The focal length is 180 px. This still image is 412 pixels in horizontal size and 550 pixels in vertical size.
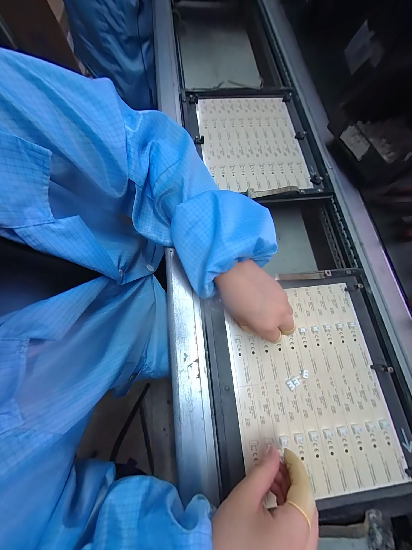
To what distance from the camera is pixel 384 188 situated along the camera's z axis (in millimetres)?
352

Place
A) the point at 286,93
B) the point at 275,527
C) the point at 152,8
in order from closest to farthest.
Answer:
the point at 275,527 → the point at 286,93 → the point at 152,8

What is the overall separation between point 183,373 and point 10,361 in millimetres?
175

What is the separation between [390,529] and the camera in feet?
0.957

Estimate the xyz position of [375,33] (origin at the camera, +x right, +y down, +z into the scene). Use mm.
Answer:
(363, -518, 384)

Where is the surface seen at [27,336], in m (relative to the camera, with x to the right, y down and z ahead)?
(-0.160, 0.055, 0.160)

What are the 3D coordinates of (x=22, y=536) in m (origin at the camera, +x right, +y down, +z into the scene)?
(-0.175, 0.250, 0.171)

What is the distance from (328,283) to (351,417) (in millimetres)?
189

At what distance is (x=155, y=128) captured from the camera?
233 millimetres

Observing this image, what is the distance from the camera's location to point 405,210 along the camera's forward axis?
1.108ft

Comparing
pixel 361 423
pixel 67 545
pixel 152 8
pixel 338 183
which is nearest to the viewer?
pixel 67 545

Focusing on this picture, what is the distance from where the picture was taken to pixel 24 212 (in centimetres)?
15.4

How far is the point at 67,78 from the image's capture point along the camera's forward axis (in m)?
0.171

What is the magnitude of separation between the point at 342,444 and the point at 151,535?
0.242m

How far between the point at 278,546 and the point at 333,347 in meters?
0.216

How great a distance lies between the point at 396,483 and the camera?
0.743 ft

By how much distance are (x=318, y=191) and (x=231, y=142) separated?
21.0 centimetres

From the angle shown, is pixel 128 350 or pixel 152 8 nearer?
pixel 128 350

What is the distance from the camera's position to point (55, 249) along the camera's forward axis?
0.172 meters

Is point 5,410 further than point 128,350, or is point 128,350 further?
point 128,350

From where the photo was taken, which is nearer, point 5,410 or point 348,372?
point 5,410

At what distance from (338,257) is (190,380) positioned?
1.151 ft

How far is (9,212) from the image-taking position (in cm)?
14.4
